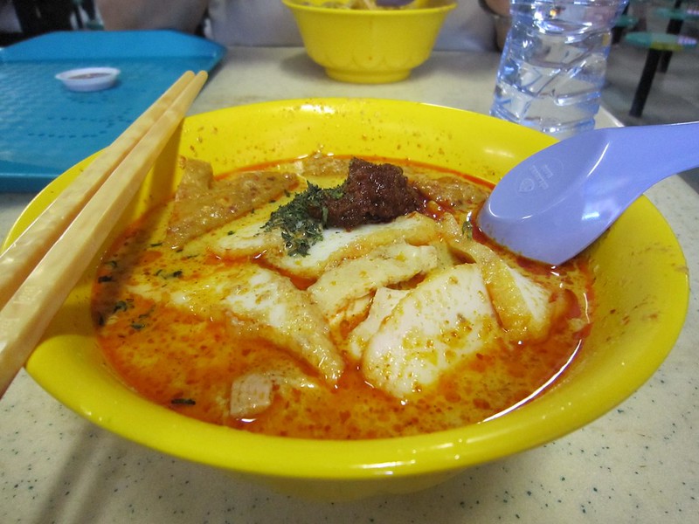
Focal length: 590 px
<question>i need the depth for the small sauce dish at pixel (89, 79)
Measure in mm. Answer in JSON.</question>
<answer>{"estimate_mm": 570}</answer>
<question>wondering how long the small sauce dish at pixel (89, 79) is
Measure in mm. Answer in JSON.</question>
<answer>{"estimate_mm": 59}</answer>
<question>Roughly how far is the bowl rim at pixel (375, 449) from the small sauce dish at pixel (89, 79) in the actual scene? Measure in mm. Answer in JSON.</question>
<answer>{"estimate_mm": 523}</answer>
